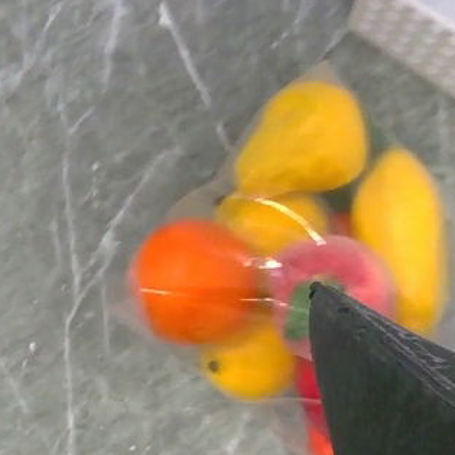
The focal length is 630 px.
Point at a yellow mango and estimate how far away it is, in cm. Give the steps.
Position in the image: (304, 150)
Endpoints: (249, 138), (367, 138)
Size in pixels = 367 - 249 = 118 px
Real size ~ 7.1 cm
Depth = focal length * real size / size in pixels = 630 * 7.1 / 118 = 37.9 cm
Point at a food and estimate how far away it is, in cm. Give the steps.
Position in the image: (192, 275)
Endpoints: (130, 281), (257, 281)
Size in pixels = 257 - 130 = 127 px
Real size ~ 7.1 cm
Depth = focal length * real size / size in pixels = 630 * 7.1 / 127 = 35.2 cm
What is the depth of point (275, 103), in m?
0.396
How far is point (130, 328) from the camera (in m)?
0.460
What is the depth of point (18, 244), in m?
0.479
